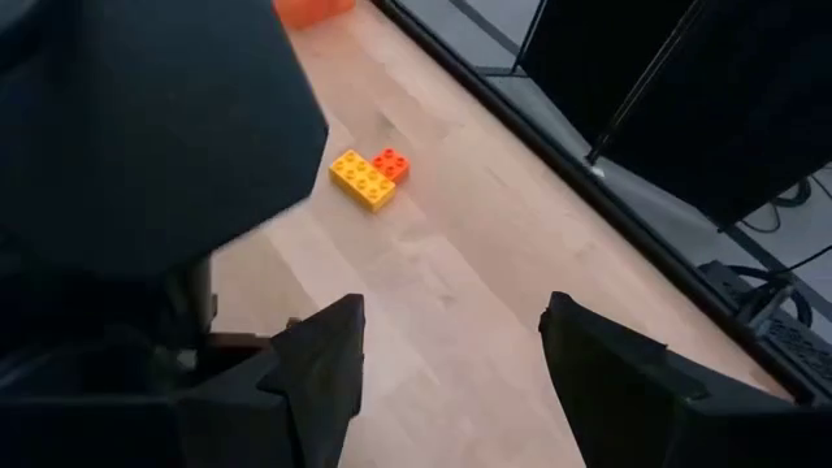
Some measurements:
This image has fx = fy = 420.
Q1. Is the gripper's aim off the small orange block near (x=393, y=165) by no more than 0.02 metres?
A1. Nope.

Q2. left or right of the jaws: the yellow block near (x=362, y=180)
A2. For the yellow block near (x=362, y=180), it's left.

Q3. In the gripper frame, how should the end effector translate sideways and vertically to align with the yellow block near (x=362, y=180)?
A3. Move 6.6 centimetres left and 3.9 centimetres down.

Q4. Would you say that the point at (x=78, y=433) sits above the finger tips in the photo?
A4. Nope.

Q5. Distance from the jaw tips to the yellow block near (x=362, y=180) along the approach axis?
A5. Something like 31.7 centimetres.

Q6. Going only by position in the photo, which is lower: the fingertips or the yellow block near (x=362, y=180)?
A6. The fingertips are lower in the photo.

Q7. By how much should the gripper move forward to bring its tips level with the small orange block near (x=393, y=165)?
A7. 33.7 centimetres ahead.

